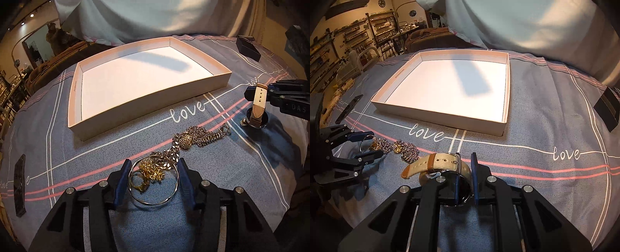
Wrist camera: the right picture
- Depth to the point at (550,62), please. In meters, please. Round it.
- The depth is 0.29 meters.
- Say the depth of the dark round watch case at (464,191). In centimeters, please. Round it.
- It's about 10 centimeters away.
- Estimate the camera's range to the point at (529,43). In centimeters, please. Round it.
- Approximately 29 centimeters.
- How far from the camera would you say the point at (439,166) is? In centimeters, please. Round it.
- Roughly 9 centimeters from the viewpoint.
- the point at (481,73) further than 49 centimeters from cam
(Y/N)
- N
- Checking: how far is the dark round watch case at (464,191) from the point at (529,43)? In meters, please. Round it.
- 0.45 meters or so.
